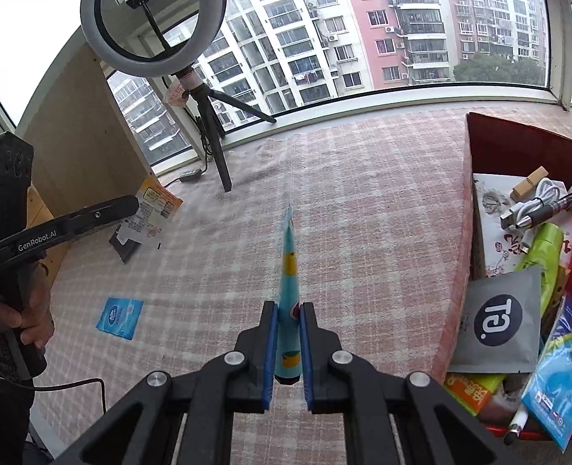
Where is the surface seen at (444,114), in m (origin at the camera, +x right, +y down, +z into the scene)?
(0.288, -0.220, 0.364)

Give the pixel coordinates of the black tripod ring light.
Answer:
(155, 20)

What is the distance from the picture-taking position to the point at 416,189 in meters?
0.288

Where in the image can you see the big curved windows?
(370,49)

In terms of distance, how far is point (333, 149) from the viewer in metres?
0.398

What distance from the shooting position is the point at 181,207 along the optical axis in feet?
1.516

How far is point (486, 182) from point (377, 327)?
0.174 metres

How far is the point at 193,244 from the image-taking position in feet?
1.237

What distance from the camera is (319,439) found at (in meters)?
0.163

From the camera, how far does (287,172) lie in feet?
1.306

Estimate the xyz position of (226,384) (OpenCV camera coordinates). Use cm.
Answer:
(-1.8, 4.5, 6.4)

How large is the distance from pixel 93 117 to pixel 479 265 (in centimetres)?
64.8

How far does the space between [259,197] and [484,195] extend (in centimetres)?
30.3

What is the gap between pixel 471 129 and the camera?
8.65 inches

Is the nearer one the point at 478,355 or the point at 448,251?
the point at 478,355

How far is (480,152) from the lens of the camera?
232 millimetres

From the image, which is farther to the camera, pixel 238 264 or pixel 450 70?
pixel 450 70

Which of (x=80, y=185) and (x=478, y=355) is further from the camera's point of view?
(x=80, y=185)

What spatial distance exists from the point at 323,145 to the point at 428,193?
0.203 metres
